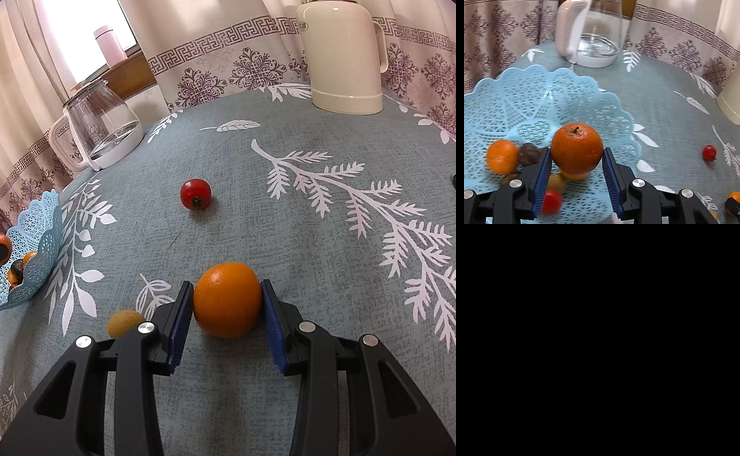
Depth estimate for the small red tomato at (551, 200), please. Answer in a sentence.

Its depth is about 5.0in.

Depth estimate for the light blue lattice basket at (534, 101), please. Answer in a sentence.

Its depth is about 9.0in.

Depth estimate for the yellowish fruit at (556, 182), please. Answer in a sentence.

Its depth is about 6.0in.

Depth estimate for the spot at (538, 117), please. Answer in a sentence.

Its depth is about 8.9in.

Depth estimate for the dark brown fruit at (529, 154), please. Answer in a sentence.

Its depth is about 5.8in.

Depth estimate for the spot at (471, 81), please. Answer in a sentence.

Its depth is about 22.8in.

